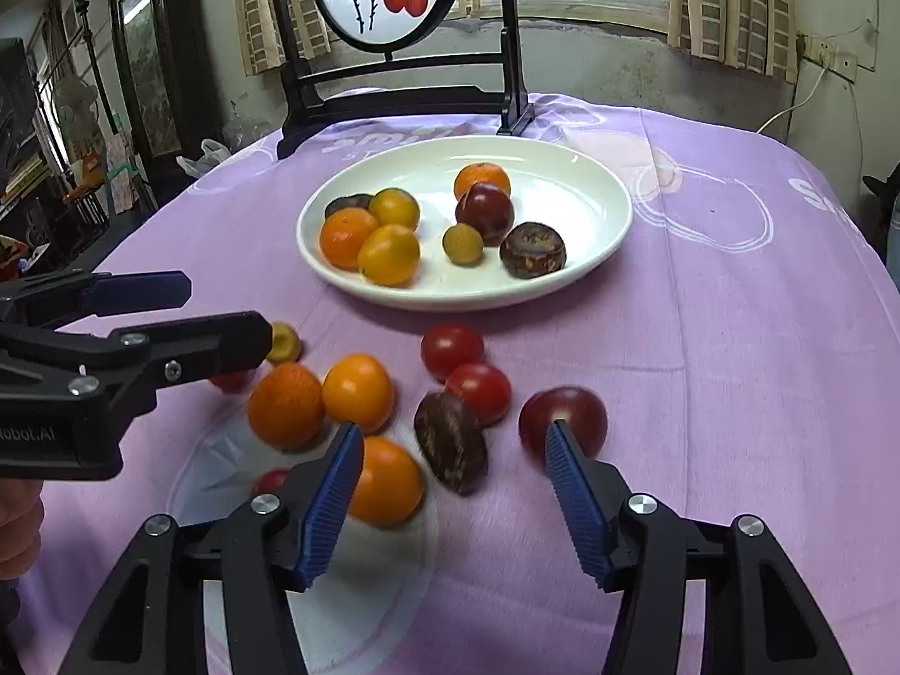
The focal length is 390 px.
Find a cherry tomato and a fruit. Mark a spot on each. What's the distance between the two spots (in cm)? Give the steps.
Cherry tomato: pixel (448, 345), depth ≈ 19.4 cm
Fruit: pixel (357, 385), depth ≈ 17.5 cm
Gap in the image plane ≈ 4.5 cm
Depth gap = 19.4 - 17.5 = 1.9 cm
Straight-line distance = √(gap in the image plane² + depth gap²) = √(4.5² + 1.9²) = 4.9 cm
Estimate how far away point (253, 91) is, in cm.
119.4
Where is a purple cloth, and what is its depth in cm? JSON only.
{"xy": [747, 345], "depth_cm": 19.1}
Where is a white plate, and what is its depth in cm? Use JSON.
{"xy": [561, 187], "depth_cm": 32.1}
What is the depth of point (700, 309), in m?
0.216
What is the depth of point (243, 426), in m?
0.197
